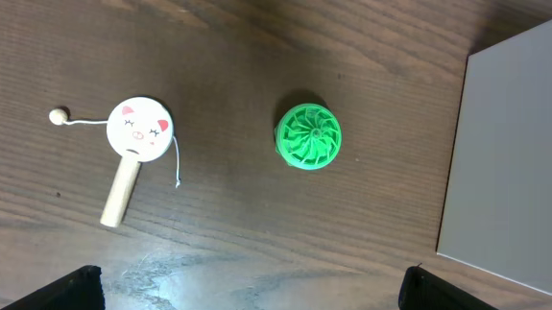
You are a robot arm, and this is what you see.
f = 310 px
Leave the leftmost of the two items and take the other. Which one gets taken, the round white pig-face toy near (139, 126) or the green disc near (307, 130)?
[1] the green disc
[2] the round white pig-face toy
1
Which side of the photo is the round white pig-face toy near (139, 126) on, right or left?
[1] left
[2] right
1
